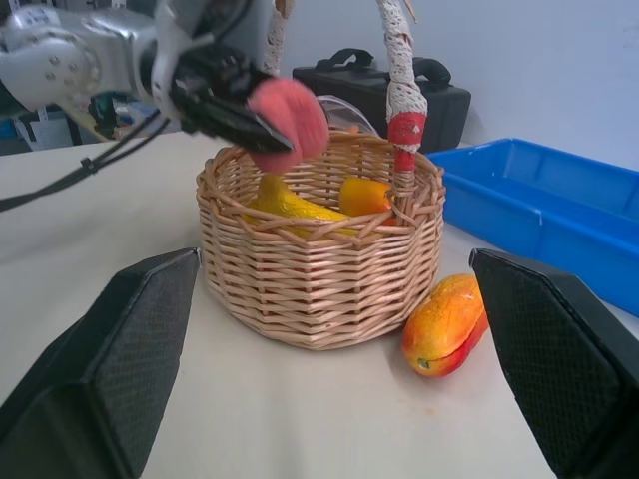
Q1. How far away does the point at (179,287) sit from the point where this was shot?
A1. Depth: 8.7 cm.

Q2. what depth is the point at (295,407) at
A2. Around 24.5 cm.

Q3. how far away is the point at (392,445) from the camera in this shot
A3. I'd estimate 22.5 cm.

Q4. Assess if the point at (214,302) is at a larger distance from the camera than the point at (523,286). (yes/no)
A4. Yes.

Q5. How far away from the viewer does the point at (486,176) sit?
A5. Approximately 61.1 cm.

